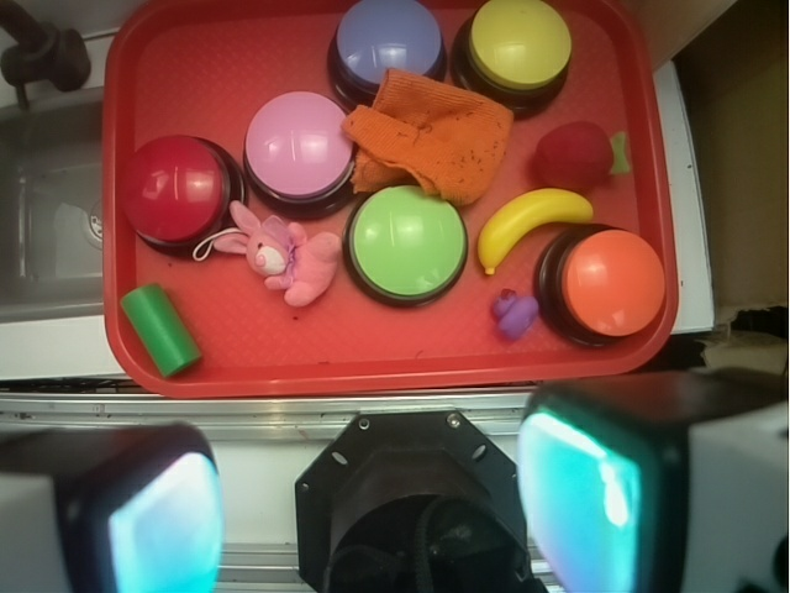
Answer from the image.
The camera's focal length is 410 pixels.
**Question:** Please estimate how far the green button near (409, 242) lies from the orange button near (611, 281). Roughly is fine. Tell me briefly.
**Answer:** Roughly 134 mm.

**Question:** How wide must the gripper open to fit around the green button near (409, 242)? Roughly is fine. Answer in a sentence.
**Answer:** My estimate is 82 mm.

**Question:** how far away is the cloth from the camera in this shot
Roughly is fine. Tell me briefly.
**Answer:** Maybe 279 mm.

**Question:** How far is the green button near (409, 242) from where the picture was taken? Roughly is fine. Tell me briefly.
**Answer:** Maybe 264 mm.

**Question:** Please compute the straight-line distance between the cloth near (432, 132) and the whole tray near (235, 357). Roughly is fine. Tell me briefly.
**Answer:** About 209 mm, straight-line.

